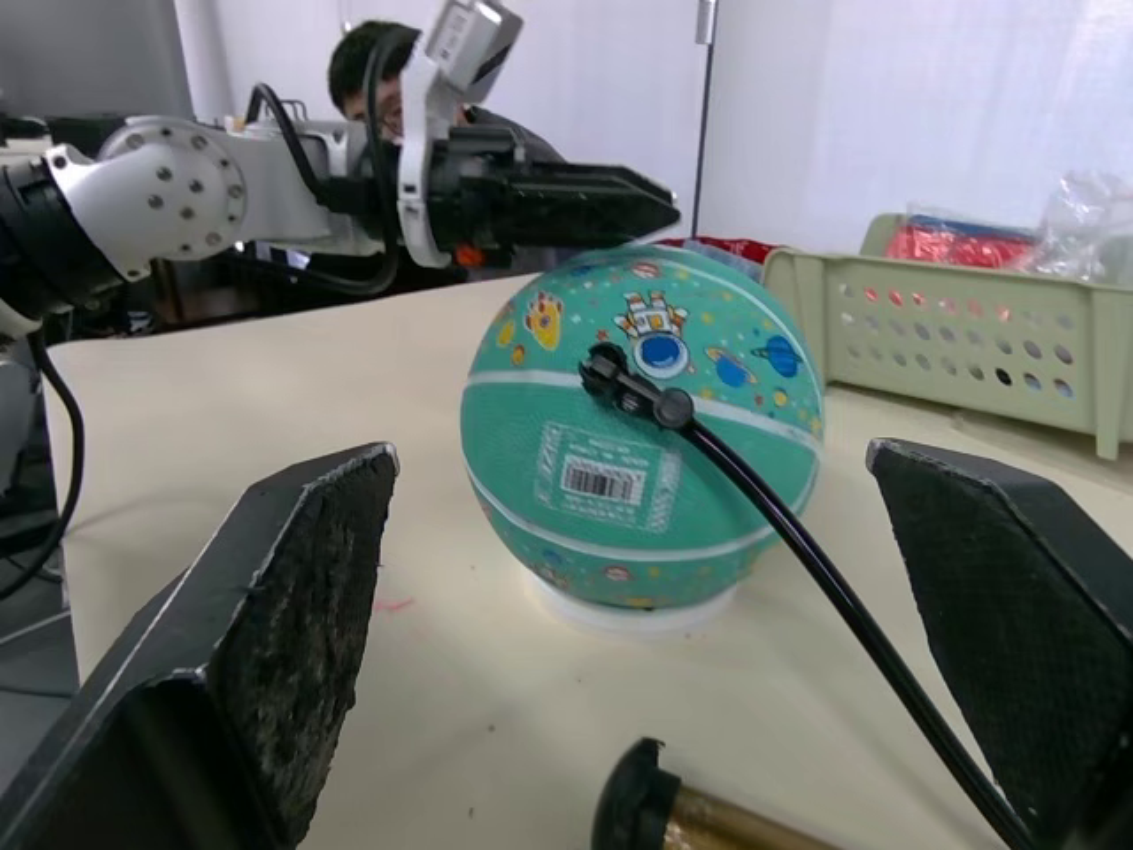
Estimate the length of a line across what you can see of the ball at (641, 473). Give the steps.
Real size ≈ 15.6 cm
Endpoints: (641, 247), (641, 608)
Size in pixels = 608 - 247 = 361 px
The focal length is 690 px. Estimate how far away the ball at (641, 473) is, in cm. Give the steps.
Distance = focal length × real size / size in pixels = 690 × 15.6 / 361 = 29.8 cm
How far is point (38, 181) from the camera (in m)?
0.269
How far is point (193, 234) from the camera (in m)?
0.287
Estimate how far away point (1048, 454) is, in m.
0.465
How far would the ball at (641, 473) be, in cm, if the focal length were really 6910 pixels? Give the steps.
Distance = focal length × real size / size in pixels = 6910 × 15.6 / 361 = 298.6 cm
